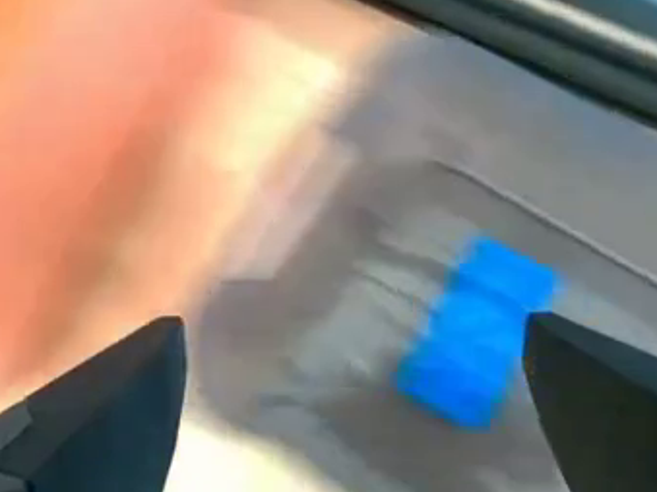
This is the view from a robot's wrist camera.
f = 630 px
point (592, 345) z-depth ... 0.094 m
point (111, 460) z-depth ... 0.074 m
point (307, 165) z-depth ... 0.275 m
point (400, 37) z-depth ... 0.280 m
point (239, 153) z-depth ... 0.283 m
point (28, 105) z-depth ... 0.185 m
